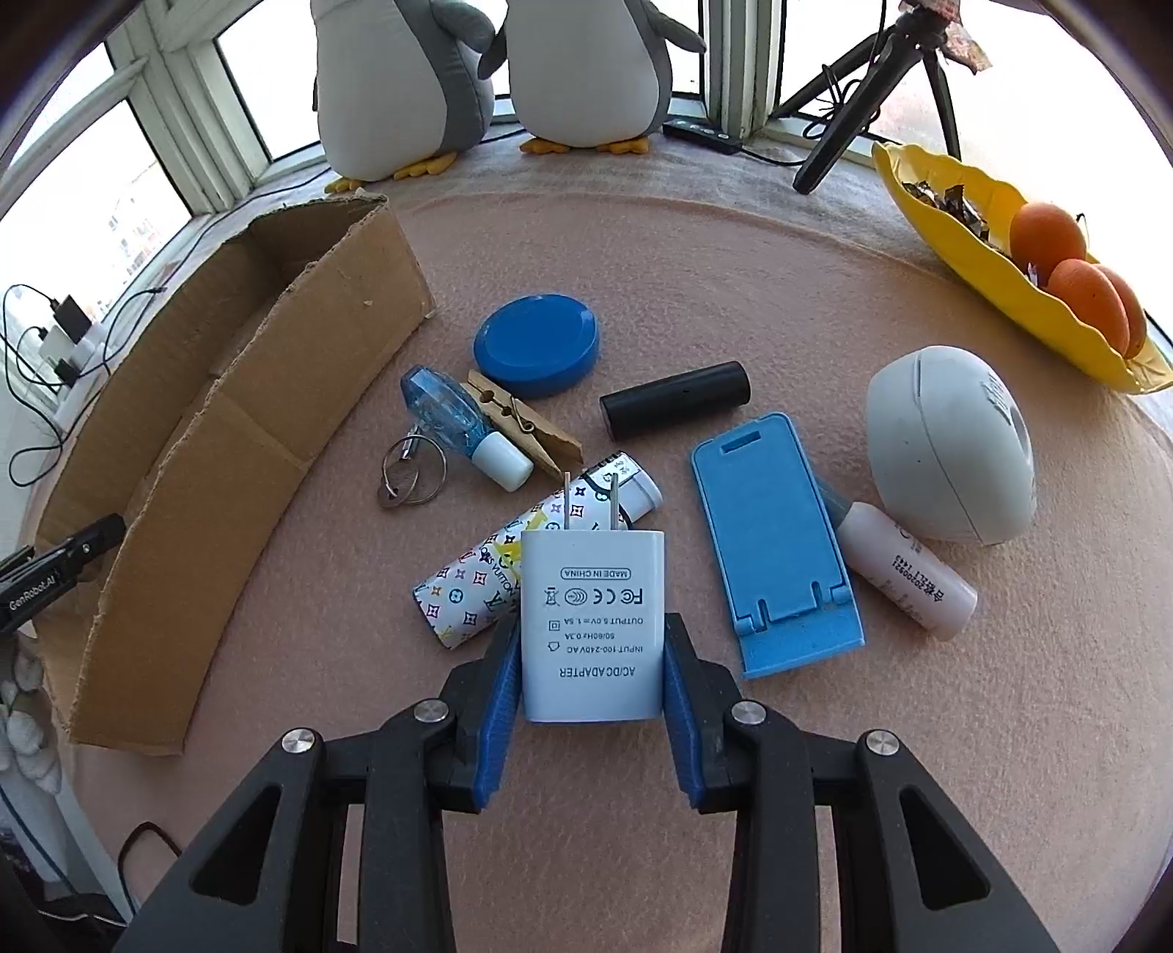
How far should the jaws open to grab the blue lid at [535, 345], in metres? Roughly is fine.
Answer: Something like 0.05 m.
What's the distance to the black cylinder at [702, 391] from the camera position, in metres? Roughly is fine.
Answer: Estimated at 0.15 m.
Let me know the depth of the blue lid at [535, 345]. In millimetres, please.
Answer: Roughly 163 mm from the viewpoint.
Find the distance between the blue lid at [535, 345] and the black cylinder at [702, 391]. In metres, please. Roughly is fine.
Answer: I get 0.06 m.
